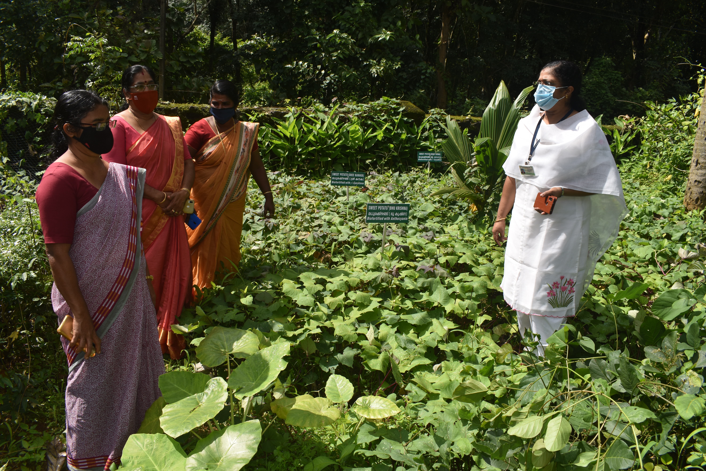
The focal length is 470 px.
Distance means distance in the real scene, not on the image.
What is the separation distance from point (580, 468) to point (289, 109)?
6480mm

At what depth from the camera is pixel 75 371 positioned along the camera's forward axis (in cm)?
176

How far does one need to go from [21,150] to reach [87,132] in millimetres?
3041

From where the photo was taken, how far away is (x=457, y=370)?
2045 mm

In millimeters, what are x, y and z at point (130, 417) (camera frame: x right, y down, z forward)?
(-885, 727, 1855)

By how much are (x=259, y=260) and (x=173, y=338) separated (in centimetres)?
100

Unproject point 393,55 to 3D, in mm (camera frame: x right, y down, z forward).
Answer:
(932, -4104, 10609)

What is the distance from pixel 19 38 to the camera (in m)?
8.86

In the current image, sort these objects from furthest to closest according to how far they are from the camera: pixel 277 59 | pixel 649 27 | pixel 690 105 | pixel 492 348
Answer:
pixel 649 27 → pixel 277 59 → pixel 690 105 → pixel 492 348

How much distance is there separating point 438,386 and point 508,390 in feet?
1.03

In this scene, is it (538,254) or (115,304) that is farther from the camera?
(538,254)

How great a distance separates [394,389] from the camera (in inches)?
90.4

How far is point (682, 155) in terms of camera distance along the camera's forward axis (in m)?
5.84

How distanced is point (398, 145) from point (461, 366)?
509cm

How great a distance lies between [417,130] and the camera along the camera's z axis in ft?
22.8

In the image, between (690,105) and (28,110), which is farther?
(690,105)

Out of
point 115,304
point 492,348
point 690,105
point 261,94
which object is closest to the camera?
point 115,304

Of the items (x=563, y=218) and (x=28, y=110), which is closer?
(x=563, y=218)

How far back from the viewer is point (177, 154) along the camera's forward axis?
8.95 feet

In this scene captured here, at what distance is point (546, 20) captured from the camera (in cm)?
1608

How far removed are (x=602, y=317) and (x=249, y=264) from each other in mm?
2339

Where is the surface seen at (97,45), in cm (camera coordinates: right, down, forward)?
(-361, -268, 658)

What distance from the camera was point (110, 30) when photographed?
7.21 meters
